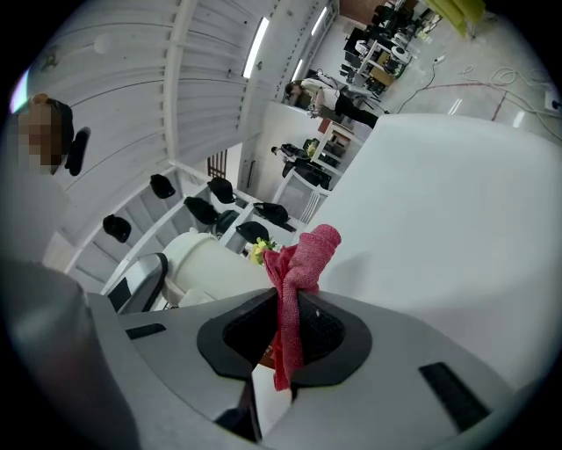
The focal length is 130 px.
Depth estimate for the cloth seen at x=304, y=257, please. 10.5 centimetres.
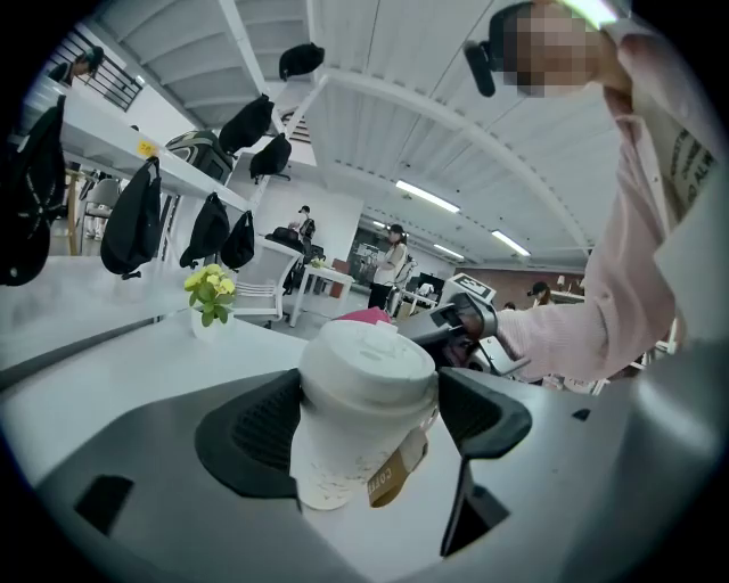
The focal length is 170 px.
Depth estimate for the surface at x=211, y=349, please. 25.9 centimetres.
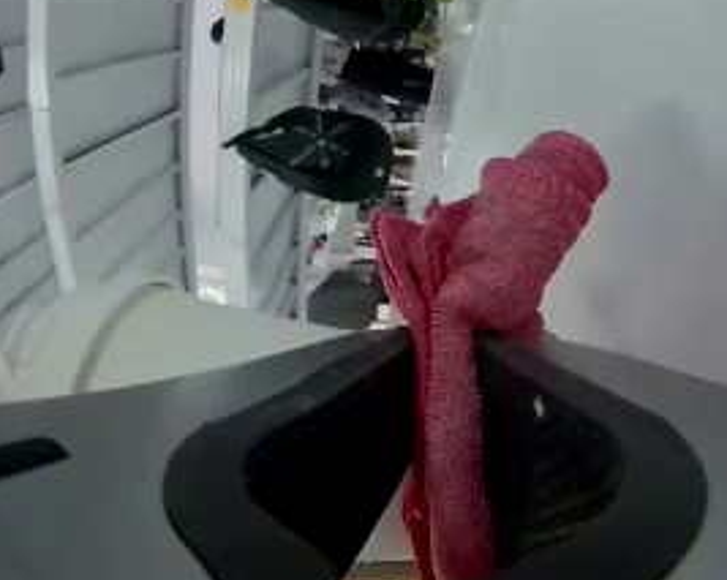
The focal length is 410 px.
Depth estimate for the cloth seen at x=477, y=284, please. 10.4 centimetres.
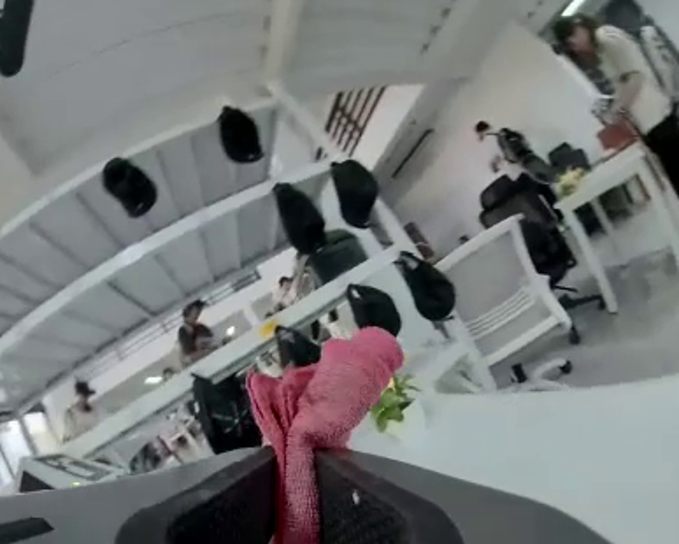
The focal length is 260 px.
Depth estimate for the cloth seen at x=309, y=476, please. 8.2 centimetres.
